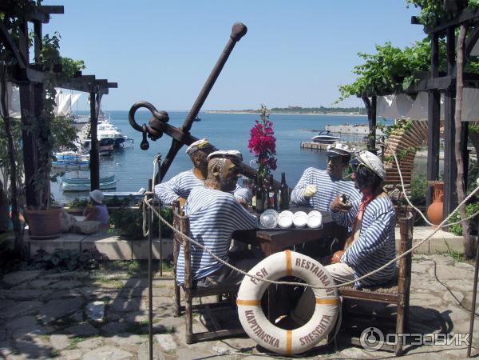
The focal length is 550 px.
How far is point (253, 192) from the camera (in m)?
5.488
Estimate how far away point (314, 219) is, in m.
4.617
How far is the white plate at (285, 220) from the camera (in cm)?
462.1
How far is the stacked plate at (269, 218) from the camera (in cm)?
461.3
